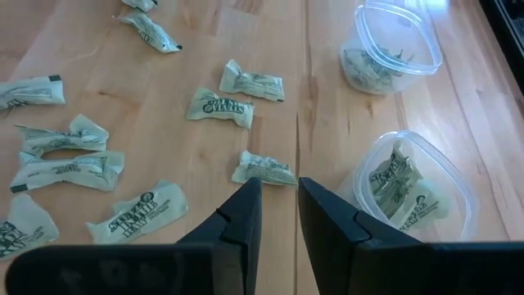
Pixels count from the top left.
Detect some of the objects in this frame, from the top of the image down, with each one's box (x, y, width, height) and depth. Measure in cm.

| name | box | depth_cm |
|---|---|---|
| clear plastic container | [340, 1, 102, 94] | 27.7 |
| clear plastic container | [337, 131, 142, 112] | 19.8 |

